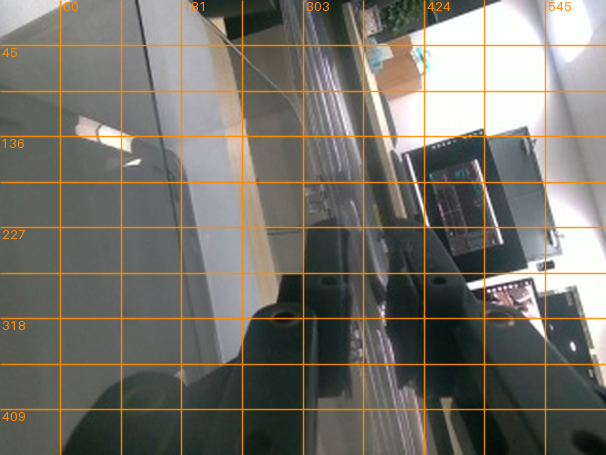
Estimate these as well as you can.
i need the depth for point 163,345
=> 9.8 in
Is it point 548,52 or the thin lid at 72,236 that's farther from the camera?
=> point 548,52
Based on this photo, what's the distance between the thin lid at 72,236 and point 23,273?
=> 1.3 in
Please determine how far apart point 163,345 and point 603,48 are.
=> 158.7 in
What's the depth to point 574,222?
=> 142.7 in
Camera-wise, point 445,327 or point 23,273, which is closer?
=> point 445,327
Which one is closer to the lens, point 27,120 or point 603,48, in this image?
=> point 27,120
